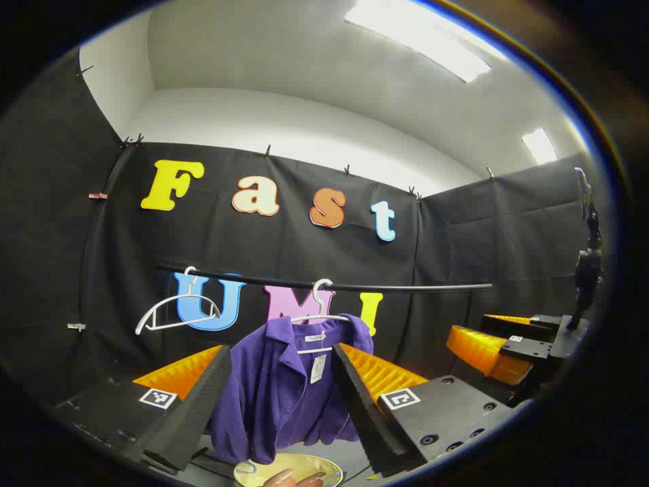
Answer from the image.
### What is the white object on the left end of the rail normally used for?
Hanging up clothes

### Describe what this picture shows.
A gripper with orange fingers faces a purple garment hanging on a rail, with colourful letters on a black curtain behind it.

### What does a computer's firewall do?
It monitors network traffic and blocks connections that aren't allowed.

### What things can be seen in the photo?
Colourful letters, a purple garment, hangers, a rail, black curtains, robot grippers, ceiling lights

### Camera-to-black rail located at (x=404, y=288) range? (in cm)
44.4 centimetres

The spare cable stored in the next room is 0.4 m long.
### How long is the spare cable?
The spare cable is 0.4 m long.

